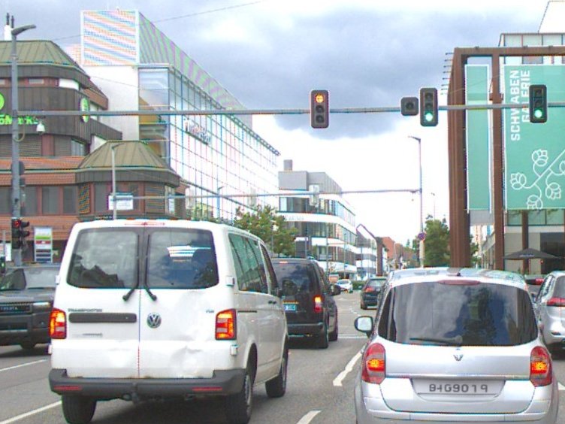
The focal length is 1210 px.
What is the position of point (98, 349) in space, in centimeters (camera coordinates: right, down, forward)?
(-171, 123, 1173)

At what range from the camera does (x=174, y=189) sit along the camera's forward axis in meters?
76.4

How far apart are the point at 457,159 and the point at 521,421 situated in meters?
55.4

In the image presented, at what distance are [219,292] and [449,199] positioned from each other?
66823 millimetres

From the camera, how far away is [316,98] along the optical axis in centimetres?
3432

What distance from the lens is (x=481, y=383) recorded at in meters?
9.15

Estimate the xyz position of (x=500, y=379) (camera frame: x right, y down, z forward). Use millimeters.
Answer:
(1647, 1212, 9090)

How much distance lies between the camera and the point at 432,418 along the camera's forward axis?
9076 mm

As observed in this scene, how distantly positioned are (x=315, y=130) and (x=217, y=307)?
22836mm

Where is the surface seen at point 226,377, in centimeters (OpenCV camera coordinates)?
(-52, 148, 1161)

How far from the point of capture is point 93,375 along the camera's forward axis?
11.7 m

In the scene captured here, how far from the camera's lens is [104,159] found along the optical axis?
245 feet

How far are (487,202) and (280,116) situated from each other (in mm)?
30843

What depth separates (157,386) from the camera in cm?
1149

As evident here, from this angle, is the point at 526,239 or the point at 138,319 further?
the point at 526,239

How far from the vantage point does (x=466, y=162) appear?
6363cm

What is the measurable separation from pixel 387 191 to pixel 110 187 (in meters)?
18.0

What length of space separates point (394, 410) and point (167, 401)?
3.28 metres

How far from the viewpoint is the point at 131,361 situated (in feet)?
38.2
